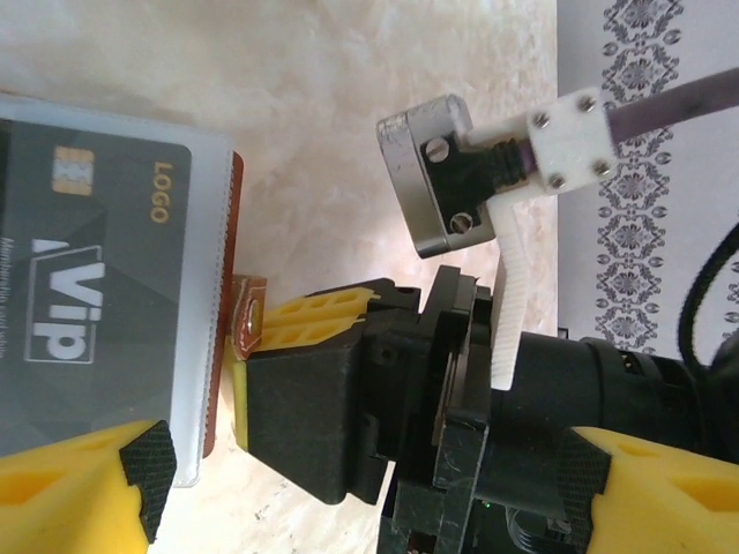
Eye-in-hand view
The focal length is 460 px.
How far laterally do the gripper fingers have to travel to be aligned with the black VIP credit card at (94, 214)? (in centimeters)

7.4 to the left

If the gripper moves 3 cm in the direction it points, is it still short of the black VIP credit card, or not?

yes

Measure how far the black VIP credit card sits above or below the gripper's centerline in the wrist view. (in centimeters)

3.5 up

